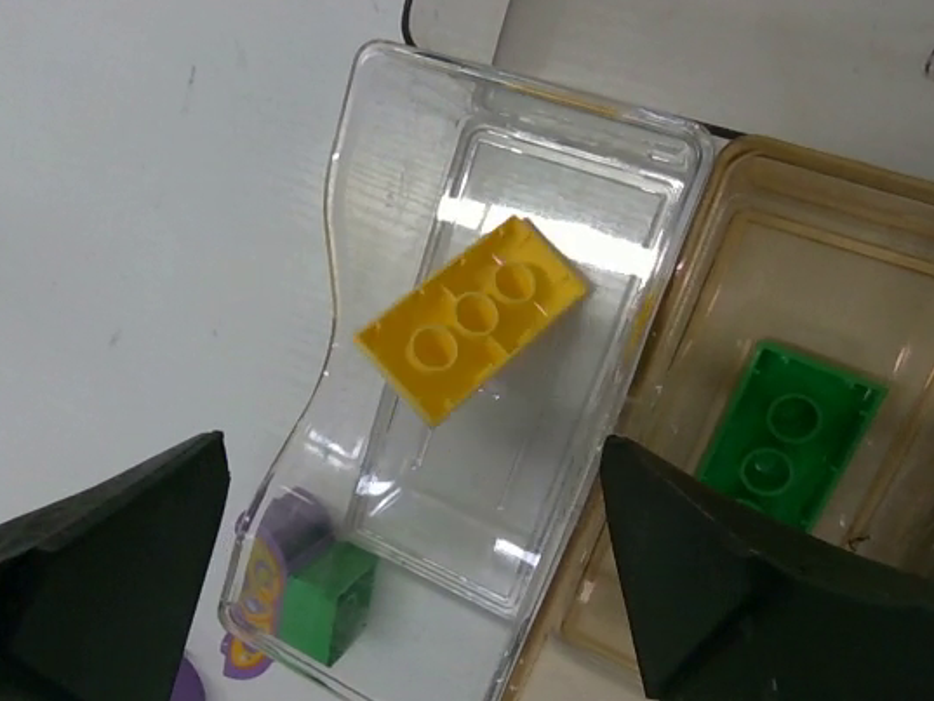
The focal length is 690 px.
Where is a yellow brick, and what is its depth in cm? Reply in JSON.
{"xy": [447, 336], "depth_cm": 18.9}
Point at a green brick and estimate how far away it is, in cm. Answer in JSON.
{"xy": [799, 414], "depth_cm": 17.7}
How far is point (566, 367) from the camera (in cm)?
20.9
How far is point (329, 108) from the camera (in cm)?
22.4
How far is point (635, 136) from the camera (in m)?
0.139
